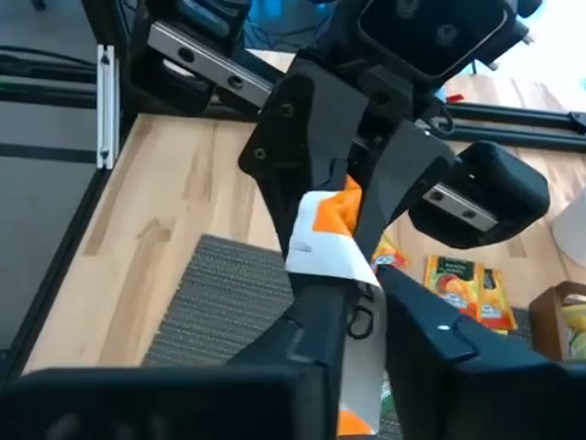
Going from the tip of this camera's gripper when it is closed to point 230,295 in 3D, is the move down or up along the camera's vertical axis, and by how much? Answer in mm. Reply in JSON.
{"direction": "down", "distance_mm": 63}

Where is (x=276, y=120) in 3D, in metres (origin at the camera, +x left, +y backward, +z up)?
(0.006, -0.150, 0.037)

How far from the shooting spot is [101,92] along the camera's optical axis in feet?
1.69

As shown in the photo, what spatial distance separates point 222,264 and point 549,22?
2943 mm

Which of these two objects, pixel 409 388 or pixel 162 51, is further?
pixel 162 51

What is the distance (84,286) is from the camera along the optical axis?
440mm

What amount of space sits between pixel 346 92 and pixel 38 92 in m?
0.60

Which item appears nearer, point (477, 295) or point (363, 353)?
point (363, 353)

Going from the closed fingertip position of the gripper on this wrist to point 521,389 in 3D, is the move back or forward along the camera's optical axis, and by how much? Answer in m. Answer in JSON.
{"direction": "back", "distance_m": 0.066}

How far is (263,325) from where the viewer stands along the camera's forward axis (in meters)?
0.42

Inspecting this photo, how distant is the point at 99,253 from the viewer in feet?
1.52

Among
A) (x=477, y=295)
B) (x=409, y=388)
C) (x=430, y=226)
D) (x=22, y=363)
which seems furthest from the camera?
(x=477, y=295)

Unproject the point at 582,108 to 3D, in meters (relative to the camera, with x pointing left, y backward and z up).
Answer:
(-0.506, -0.645, 0.195)

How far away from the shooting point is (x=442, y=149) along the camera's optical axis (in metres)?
0.15

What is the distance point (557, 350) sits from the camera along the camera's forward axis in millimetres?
376

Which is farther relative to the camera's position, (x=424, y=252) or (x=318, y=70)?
(x=424, y=252)

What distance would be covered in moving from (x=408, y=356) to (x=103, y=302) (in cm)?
41.7

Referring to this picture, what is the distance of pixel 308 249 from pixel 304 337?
0.113 feet

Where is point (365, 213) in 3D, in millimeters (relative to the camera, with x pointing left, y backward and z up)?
(-25, -132, 2)

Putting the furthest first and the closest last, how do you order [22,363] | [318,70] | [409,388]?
1. [22,363]
2. [318,70]
3. [409,388]

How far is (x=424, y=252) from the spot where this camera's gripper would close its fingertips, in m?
0.40

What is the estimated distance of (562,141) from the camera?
0.58 metres

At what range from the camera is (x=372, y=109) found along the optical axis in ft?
0.53

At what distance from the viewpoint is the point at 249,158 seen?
16.3 centimetres

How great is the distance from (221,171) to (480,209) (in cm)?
40.6

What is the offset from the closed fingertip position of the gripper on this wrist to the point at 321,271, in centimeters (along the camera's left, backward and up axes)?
(1.4, 1.4, 0.6)

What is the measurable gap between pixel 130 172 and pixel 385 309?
502mm
